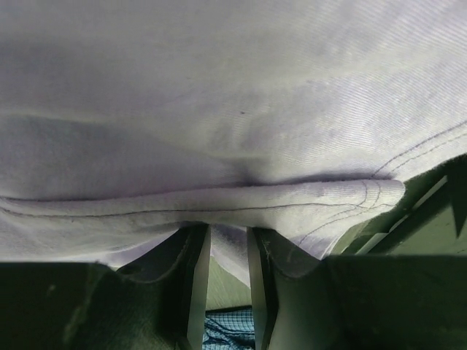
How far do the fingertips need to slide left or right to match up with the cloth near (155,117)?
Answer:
Left by 0.8 inches
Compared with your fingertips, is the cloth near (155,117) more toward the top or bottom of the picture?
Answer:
Top
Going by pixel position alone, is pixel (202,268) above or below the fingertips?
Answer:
Below
